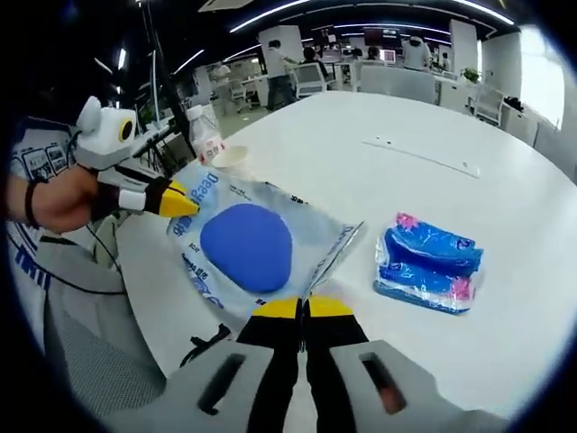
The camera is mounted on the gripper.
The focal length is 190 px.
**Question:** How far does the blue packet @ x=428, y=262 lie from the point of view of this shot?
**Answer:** 168 mm

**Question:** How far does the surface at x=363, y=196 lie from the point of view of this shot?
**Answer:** 286 mm

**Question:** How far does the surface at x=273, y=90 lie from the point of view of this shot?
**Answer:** 3259 mm

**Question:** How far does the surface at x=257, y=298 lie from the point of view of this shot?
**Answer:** 139 mm

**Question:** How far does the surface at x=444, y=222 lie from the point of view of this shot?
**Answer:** 217 mm

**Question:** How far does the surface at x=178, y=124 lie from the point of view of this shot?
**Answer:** 530 mm

